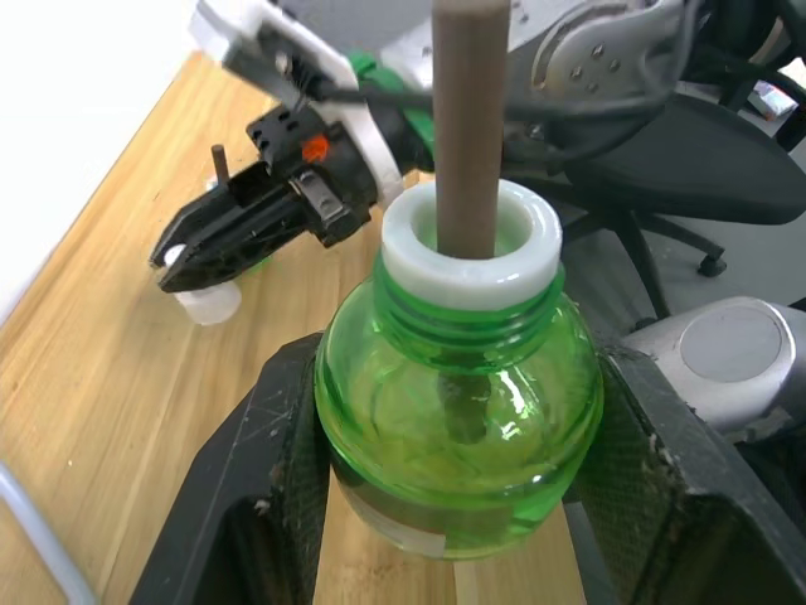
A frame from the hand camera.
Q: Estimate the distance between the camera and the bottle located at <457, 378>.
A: 64 millimetres
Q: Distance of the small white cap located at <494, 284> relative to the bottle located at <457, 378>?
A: 14 millimetres
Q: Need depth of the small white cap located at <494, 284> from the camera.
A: 57 millimetres
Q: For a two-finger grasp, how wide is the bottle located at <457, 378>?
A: 42 millimetres
